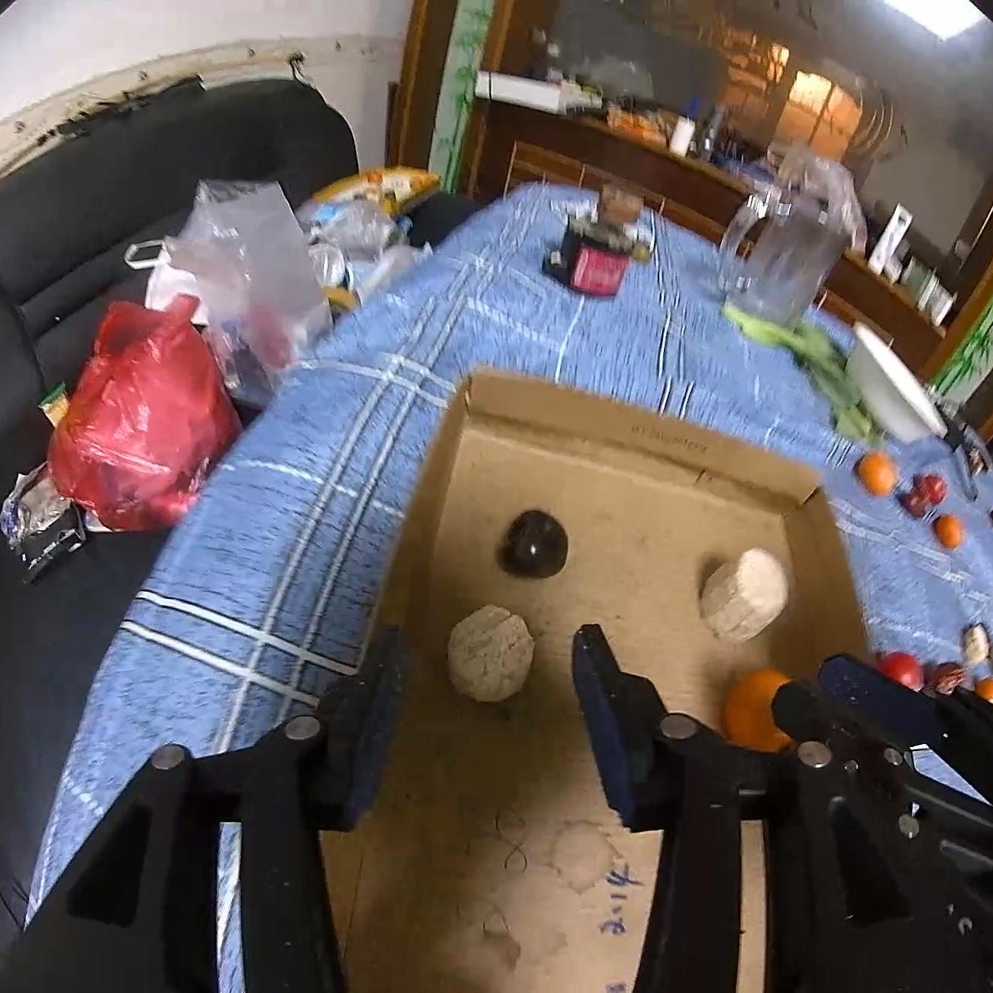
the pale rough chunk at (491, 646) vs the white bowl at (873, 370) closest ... The pale rough chunk.
